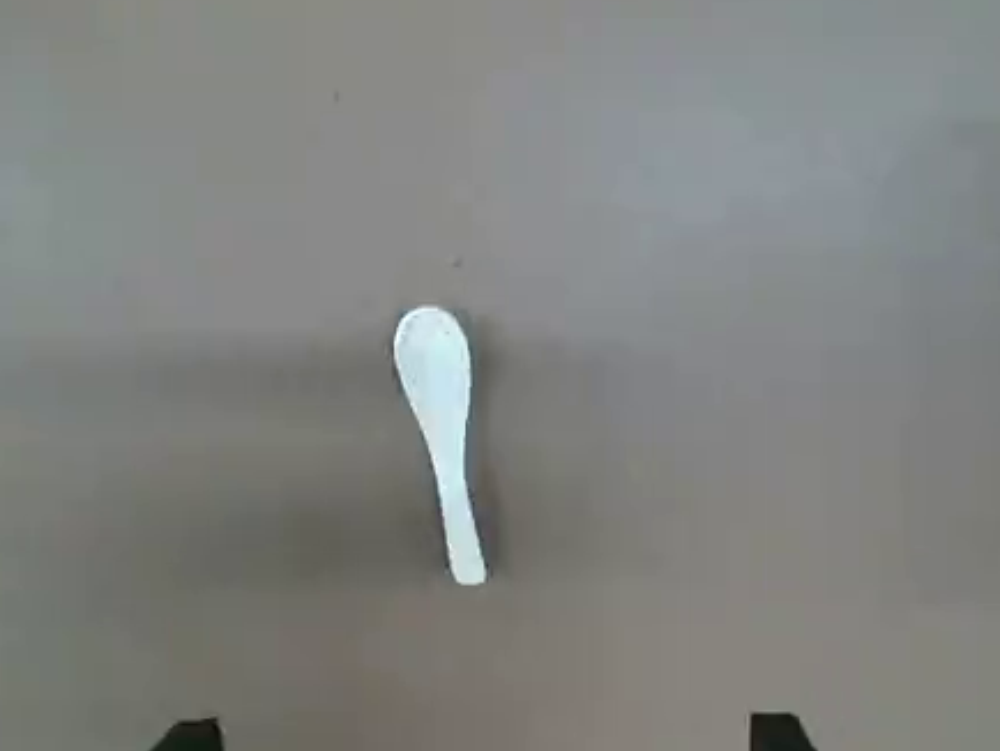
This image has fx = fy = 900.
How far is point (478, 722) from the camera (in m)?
0.483
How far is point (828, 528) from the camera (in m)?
0.458
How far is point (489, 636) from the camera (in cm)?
47.4
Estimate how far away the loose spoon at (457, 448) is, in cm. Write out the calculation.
Actual span ~ 13.0 cm
Endpoints: (419, 307), (485, 549)
Span in pixels = sqrt((485 - 419)**2 + (549 - 307)**2) = 251 px
Depth = focal length * actual span / span in pixels = 900 * 13.0 / 251 = 46.6 cm
